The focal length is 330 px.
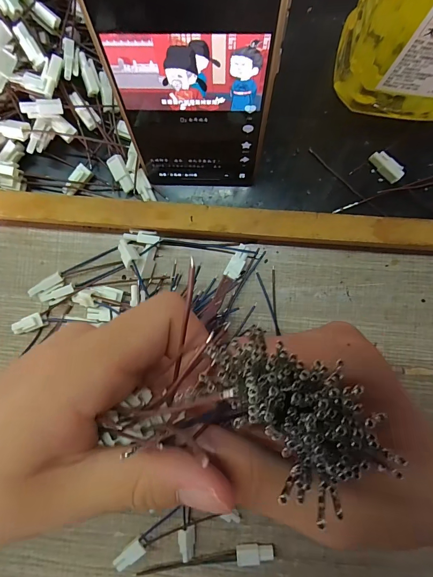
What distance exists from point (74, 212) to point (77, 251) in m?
0.031

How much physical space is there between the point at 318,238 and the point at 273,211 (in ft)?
0.115

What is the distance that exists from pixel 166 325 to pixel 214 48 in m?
0.120

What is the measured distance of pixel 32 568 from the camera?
24.0 cm

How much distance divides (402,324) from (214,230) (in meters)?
0.152

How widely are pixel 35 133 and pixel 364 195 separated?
9.32 inches

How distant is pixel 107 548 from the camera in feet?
0.778

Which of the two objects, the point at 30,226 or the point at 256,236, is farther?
the point at 30,226

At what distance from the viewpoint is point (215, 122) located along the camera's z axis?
0.233 metres

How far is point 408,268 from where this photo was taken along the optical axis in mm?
236

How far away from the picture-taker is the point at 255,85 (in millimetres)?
157

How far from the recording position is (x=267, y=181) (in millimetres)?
242

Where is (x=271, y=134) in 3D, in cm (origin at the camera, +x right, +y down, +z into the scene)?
(4.2, -11.7, 24.6)

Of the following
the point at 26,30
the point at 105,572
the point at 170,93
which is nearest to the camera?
the point at 170,93

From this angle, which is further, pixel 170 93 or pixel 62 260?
pixel 62 260

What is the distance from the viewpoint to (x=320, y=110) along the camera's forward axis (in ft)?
0.795

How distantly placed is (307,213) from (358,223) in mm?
35

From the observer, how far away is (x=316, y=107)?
0.797 feet

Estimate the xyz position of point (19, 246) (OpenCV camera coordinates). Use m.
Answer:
(-0.147, -0.031, 0.242)

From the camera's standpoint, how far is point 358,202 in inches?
9.32

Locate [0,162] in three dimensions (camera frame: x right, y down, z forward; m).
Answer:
(-0.154, -0.090, 0.233)

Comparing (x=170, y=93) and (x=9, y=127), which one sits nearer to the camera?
(x=170, y=93)

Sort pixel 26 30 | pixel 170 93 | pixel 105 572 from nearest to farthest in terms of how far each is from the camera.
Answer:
pixel 170 93 < pixel 26 30 < pixel 105 572
